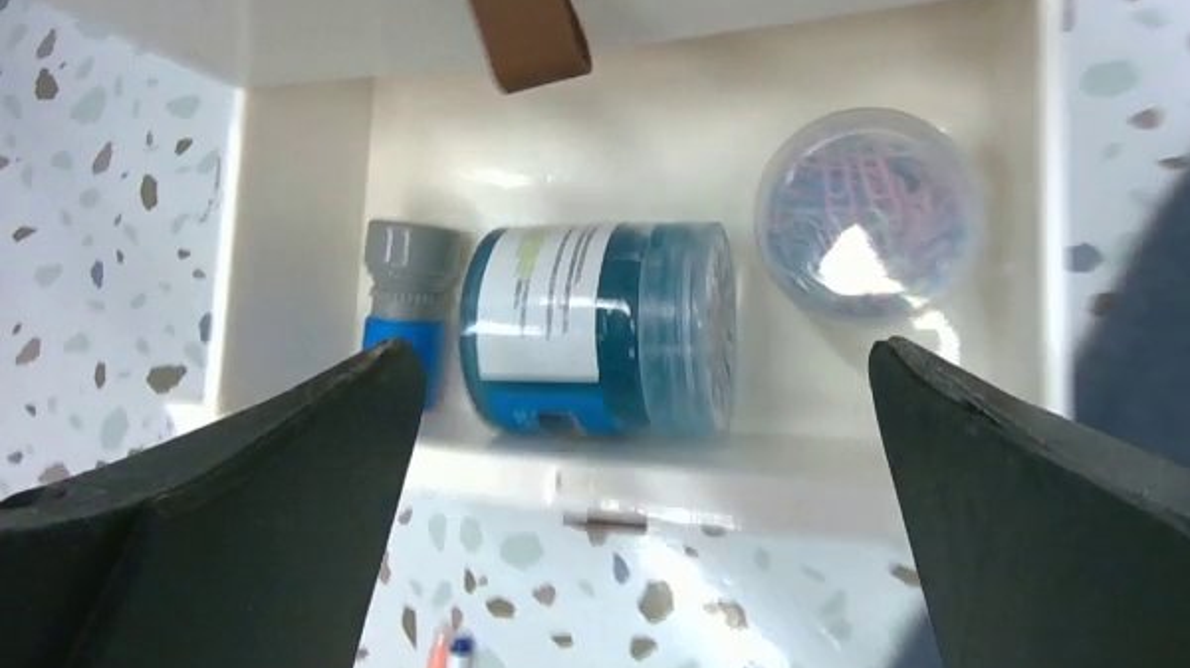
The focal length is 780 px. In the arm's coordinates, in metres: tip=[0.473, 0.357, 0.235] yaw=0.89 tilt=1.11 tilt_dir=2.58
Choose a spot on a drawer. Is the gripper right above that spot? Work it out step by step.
Drawer: pixel (667, 135)
Where the gripper would land: (697, 375)
Offset right in the picture ≈ -0.018 m
Offset up in the picture ≈ 0.087 m
Picture right, in the arm's axes = (cos(yaw), sin(yaw)) = (cos(0.89), sin(0.89)) = (0.629, 0.777)
Picture up, in the arm's axes = (-sin(yaw), cos(yaw)) = (-0.777, 0.629)
Move = offset right × picture right + offset up × picture up = -0.018 × (0.629, 0.777) + 0.087 × (-0.777, 0.629) = (-0.079, 0.041) m
Goal = tip + move = (0.473, 0.357) + (-0.079, 0.041) = (0.394, 0.398) m
Distance to move = √((-0.079)² + 0.041²) = 0.089 m
Lined up (within 0.02 m)? 0.089 ≥ 0.02, so no
